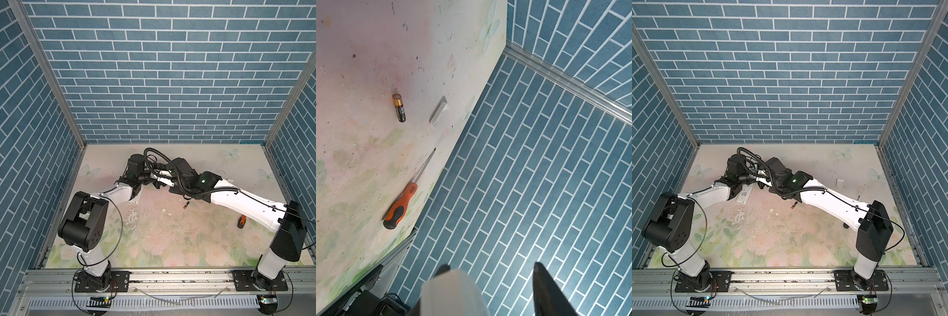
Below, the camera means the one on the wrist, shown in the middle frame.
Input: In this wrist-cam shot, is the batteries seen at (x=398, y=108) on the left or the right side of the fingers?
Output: left
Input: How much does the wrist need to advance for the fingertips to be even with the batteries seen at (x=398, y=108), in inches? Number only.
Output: 8.0
